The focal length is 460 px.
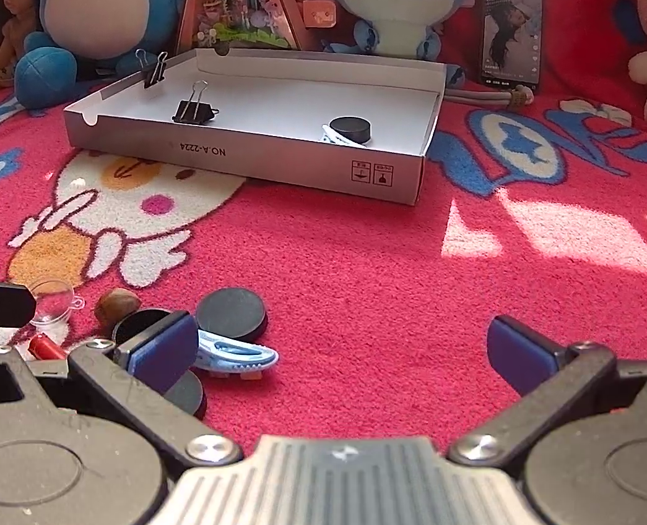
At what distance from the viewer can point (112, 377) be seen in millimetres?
77

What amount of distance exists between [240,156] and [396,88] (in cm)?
22.9

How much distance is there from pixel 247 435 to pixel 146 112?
1.142 feet

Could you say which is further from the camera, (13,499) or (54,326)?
(54,326)

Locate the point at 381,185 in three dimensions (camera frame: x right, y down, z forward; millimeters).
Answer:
(36, -48, 283)

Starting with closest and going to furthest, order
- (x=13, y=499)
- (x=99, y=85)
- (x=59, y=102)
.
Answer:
(x=13, y=499) → (x=59, y=102) → (x=99, y=85)

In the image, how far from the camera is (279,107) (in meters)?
0.412

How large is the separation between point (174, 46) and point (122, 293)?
448 millimetres

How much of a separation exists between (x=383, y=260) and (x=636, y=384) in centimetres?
17.8

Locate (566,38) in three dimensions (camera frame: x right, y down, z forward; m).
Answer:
(0.293, -0.263, 0.451)

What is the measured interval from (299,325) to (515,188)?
184 mm

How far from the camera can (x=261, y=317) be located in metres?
0.208

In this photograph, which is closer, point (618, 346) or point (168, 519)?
point (168, 519)

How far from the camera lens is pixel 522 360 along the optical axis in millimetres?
103

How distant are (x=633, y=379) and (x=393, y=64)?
433mm

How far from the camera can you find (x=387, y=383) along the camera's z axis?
187 millimetres

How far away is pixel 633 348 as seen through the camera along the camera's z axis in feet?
0.605

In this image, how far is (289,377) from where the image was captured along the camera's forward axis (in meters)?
0.191

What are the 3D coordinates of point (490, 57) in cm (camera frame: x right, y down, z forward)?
(19.5, -23.7, 47.5)

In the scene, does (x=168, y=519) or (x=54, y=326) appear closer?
(x=168, y=519)

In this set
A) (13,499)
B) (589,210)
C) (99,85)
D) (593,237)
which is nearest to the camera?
(13,499)

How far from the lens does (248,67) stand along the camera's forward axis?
0.490 metres

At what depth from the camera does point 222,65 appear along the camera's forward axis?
1.633 feet
